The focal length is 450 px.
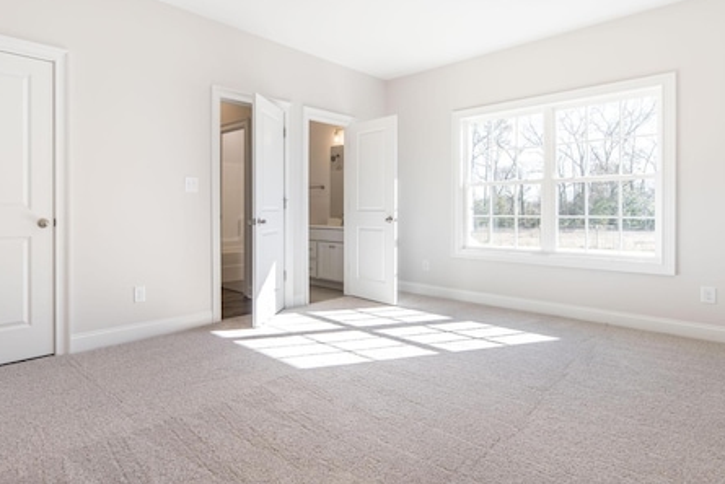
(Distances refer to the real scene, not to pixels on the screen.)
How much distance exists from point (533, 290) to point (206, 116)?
357 cm

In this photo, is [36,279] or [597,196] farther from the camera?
[597,196]

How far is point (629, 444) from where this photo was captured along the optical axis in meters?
2.18

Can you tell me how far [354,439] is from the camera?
2.08 m

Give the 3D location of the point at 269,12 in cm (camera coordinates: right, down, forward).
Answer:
(-79, -195, 361)

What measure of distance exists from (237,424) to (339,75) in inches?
160

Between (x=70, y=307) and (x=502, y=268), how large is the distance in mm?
4000

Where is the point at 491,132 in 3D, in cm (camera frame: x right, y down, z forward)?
(139, -121, 503)

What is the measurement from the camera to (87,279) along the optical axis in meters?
3.08

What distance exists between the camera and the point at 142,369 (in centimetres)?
281

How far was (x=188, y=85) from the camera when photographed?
357 centimetres

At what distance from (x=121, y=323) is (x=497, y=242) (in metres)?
3.77

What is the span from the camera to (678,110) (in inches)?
154

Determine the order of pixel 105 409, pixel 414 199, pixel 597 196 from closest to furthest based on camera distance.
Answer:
pixel 105 409 → pixel 597 196 → pixel 414 199

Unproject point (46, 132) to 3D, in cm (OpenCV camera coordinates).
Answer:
(-215, -74, 280)

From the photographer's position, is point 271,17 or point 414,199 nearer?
point 271,17

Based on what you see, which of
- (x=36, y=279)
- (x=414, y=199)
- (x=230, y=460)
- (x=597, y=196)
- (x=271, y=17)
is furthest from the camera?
(x=414, y=199)

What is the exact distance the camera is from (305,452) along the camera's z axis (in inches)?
76.6

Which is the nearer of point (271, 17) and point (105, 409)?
point (105, 409)

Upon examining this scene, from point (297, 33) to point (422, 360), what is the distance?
3.11 m

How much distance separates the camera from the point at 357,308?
466cm

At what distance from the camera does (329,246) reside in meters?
5.84

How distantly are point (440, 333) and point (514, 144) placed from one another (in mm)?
2263
